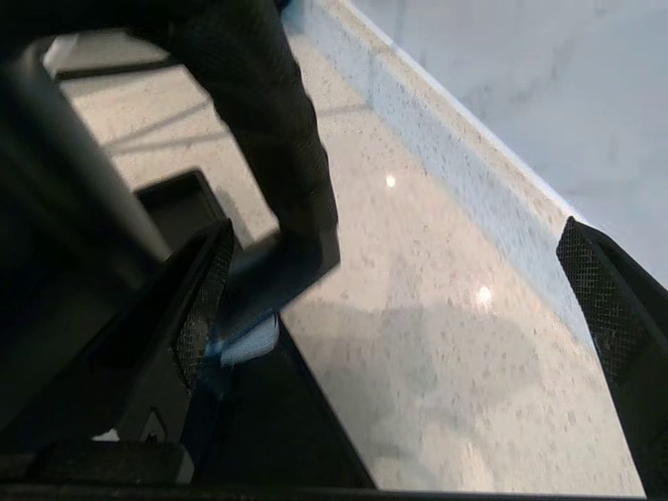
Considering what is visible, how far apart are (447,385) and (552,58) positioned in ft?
0.510

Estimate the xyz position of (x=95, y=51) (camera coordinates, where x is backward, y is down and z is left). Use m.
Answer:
(-0.337, -0.144, 0.172)

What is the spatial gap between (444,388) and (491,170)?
0.376ft

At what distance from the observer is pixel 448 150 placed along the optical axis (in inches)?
10.16

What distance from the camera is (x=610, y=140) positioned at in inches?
7.18

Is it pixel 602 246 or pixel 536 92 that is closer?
pixel 602 246

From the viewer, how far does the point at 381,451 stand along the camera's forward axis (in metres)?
0.195

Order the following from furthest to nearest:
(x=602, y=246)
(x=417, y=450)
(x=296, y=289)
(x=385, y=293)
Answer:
1. (x=385, y=293)
2. (x=417, y=450)
3. (x=296, y=289)
4. (x=602, y=246)

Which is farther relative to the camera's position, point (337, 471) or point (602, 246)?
point (337, 471)

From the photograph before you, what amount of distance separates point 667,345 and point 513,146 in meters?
0.180

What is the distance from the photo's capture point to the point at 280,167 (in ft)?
0.391

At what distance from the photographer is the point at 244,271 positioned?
0.160 m

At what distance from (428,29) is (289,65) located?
19.1 centimetres

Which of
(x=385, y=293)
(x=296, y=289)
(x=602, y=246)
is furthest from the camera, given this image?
(x=385, y=293)

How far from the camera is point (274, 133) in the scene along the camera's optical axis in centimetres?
10.9

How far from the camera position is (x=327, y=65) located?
34.1 centimetres

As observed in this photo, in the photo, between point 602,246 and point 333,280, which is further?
point 333,280

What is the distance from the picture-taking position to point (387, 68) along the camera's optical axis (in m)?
0.282

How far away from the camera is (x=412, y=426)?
199 millimetres

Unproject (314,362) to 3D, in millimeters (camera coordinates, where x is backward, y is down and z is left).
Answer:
(-217, 54, 9)

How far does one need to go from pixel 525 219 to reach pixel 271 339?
14.0 centimetres

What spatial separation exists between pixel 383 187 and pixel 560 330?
129 millimetres

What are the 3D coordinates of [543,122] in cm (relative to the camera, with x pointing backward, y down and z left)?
(-21.0, -6.1, -10.1)
